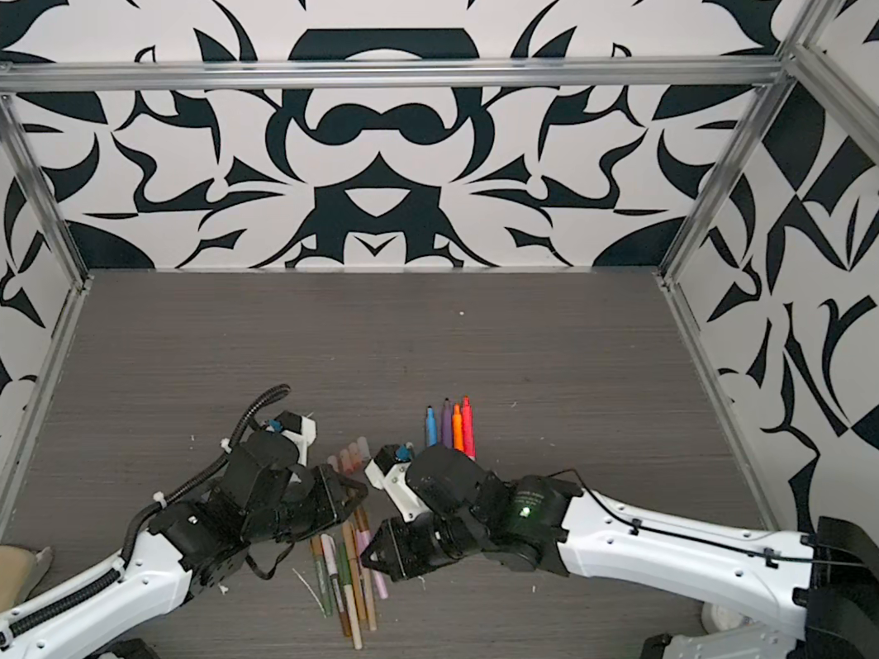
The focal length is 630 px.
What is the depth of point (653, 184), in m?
1.128
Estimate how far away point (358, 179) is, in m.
1.123
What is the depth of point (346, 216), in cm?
117.4
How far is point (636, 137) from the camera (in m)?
1.062
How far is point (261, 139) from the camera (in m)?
1.061
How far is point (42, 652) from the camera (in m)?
0.457
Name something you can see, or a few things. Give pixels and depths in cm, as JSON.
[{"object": "green cap beige pen", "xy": [341, 557], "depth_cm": 86.4}]
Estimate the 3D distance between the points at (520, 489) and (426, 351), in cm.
50.6
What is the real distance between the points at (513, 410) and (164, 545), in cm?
64.4
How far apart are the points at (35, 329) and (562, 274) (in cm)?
101.4
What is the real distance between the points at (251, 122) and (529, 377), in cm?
63.5
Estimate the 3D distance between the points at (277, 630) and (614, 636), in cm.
43.8
